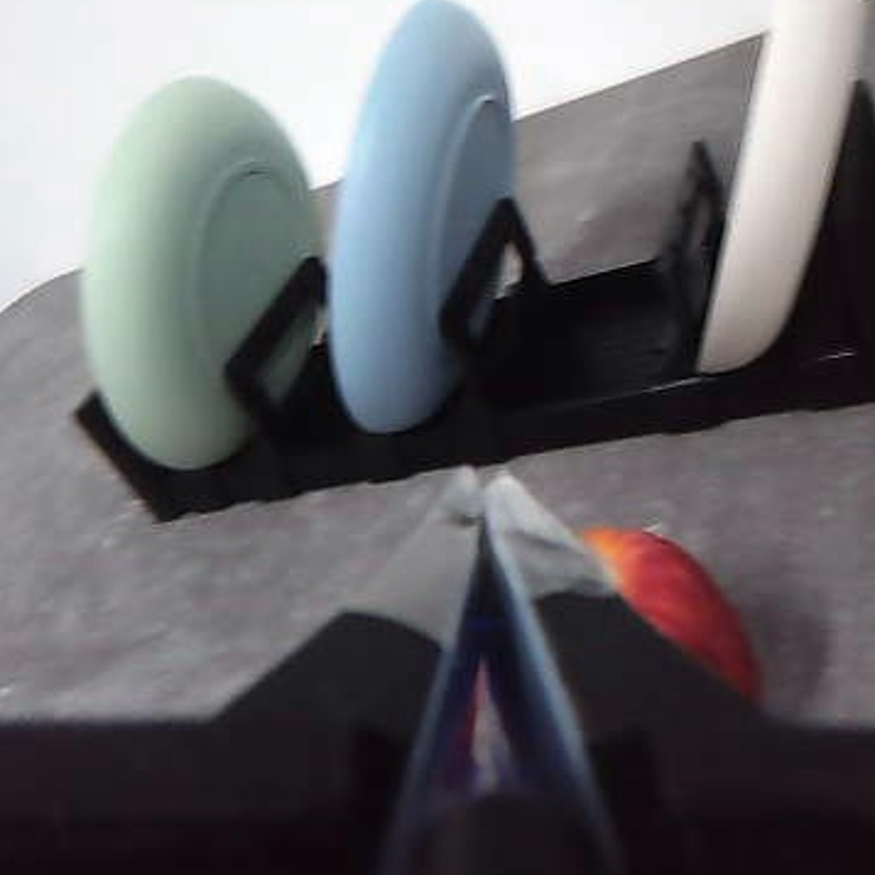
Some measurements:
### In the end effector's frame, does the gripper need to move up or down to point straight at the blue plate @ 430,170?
Down.

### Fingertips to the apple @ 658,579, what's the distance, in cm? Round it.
19 centimeters.

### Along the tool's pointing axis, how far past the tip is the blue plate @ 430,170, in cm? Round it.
30 centimeters.

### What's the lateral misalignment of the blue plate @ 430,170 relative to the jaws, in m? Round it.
Left: 0.02 meters.

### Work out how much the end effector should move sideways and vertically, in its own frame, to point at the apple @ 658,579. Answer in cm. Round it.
Right: 5 centimeters, down: 11 centimeters.

